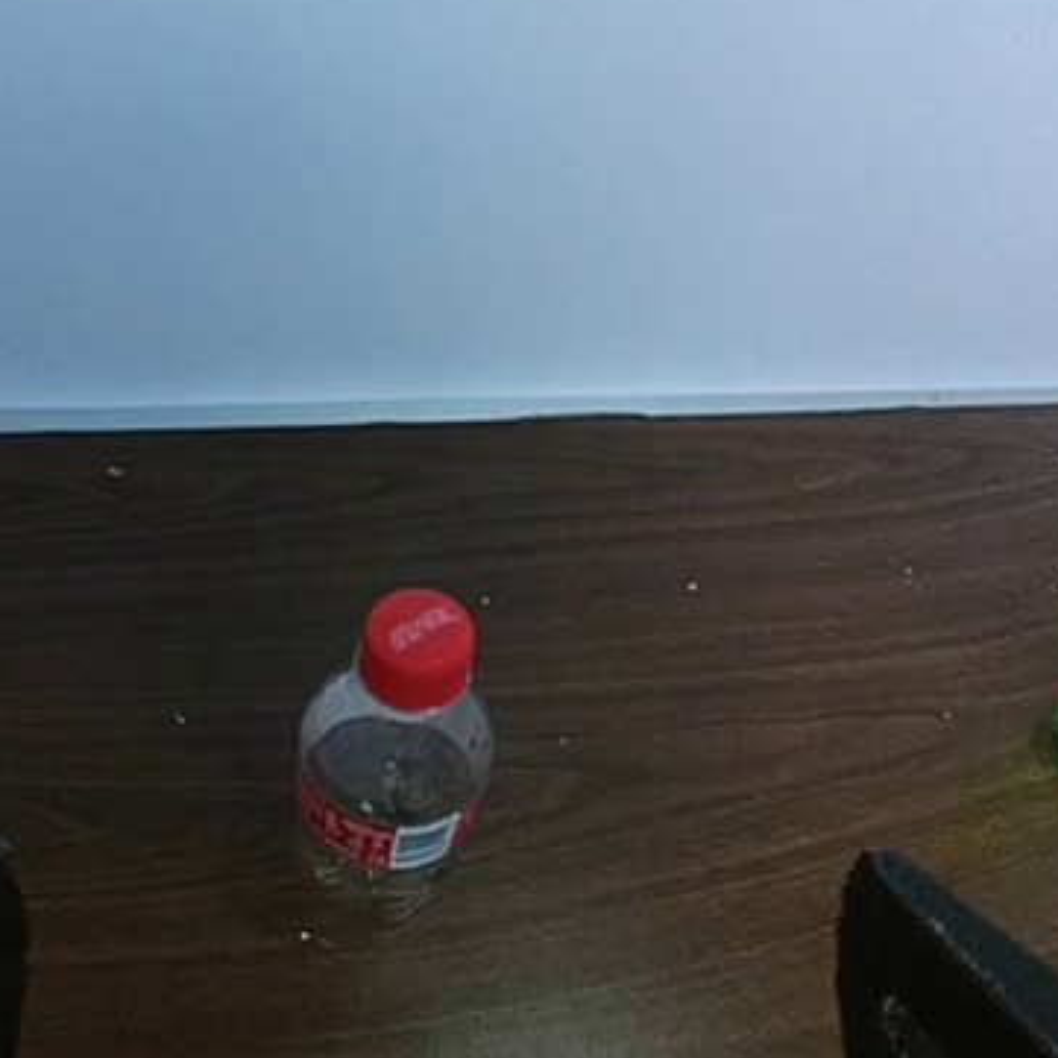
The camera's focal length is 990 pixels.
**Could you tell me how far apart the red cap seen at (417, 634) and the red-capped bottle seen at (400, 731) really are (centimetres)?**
3.6 centimetres

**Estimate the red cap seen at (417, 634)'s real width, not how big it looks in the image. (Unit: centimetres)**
3.0 centimetres

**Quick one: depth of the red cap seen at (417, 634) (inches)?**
10.1 inches

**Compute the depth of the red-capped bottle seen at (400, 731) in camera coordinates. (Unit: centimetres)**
27.0 centimetres

